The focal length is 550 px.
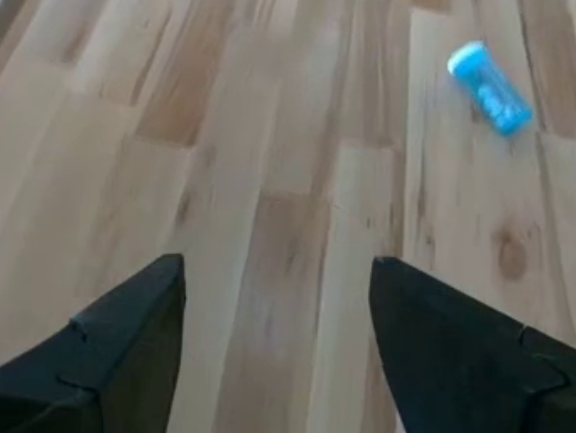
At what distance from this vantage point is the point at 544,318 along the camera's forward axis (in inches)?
12.66

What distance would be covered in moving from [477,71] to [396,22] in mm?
76

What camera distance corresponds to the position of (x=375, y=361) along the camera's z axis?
293mm

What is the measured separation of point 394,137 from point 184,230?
152 mm

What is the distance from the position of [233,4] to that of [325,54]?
8.0 cm

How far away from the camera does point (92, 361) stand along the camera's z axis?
63 mm

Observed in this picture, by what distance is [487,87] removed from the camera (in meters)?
0.382

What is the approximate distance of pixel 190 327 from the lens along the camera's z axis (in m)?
0.283

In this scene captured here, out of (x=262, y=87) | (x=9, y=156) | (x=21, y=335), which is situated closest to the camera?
(x=21, y=335)

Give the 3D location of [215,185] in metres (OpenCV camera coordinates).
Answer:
(-0.044, -0.019, 0.324)

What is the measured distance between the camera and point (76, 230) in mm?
295

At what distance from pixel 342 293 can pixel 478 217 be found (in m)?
0.104

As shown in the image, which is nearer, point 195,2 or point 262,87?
point 262,87

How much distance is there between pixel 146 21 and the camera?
1.233ft

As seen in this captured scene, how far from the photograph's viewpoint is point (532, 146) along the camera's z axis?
0.381 metres

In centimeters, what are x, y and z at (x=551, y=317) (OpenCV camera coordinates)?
(14.6, 5.6, 32.3)

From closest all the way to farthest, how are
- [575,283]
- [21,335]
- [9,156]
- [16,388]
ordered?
1. [16,388]
2. [21,335]
3. [9,156]
4. [575,283]

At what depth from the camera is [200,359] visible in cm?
27.7

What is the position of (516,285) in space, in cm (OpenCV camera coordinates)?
(13.0, 3.9, 32.9)

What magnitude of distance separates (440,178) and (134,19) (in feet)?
0.775

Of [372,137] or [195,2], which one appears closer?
[372,137]

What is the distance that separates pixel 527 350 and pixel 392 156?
0.959 ft

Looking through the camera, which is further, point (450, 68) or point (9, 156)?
point (450, 68)
